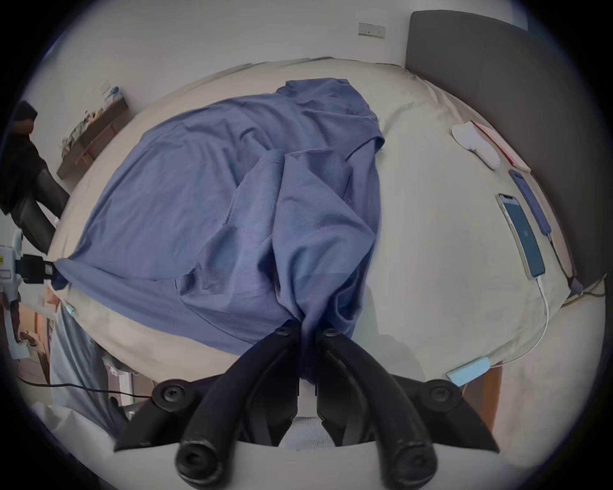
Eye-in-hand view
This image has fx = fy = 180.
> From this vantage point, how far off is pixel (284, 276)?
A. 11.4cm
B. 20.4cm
A.
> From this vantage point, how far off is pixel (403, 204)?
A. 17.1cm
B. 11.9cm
A.
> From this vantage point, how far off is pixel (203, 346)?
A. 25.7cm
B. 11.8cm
B.
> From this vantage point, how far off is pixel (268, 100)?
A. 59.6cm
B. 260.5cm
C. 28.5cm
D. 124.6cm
C.
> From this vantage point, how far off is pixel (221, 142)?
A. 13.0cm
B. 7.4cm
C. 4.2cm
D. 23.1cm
D.
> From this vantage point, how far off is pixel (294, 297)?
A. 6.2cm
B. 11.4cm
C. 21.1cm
B.
